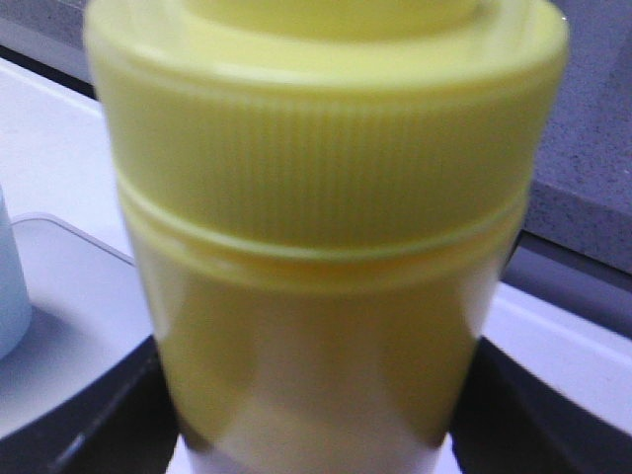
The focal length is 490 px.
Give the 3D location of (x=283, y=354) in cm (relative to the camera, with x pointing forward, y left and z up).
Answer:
(6.3, 0.4, -1.6)

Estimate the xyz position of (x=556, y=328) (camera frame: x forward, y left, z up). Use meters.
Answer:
(0.342, -0.170, -0.072)

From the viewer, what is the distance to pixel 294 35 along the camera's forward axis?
0.188 feet

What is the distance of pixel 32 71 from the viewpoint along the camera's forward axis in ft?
1.765

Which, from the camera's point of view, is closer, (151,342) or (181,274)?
(181,274)

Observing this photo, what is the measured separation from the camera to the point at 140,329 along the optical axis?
0.883 feet

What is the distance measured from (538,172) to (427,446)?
0.260 metres

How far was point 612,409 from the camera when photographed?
0.982ft

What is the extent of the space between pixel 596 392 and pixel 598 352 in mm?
34

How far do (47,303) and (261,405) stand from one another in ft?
0.815

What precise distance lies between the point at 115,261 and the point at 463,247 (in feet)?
0.911

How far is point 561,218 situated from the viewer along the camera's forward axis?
308 mm

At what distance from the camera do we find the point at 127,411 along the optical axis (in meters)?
0.079

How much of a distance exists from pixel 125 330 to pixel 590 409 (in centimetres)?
27.7

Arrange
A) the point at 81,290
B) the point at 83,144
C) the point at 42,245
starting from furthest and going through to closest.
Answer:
1. the point at 83,144
2. the point at 42,245
3. the point at 81,290

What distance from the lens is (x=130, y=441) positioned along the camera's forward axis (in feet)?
0.261

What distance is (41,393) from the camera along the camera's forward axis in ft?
0.777

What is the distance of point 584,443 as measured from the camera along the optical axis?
0.067 metres

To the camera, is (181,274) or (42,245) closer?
(181,274)

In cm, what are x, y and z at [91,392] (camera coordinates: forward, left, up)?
(8.3, 3.7, -2.8)

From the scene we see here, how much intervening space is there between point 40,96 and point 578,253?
0.516m

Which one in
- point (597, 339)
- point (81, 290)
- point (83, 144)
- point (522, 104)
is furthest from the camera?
point (83, 144)

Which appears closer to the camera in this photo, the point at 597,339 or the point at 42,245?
the point at 42,245
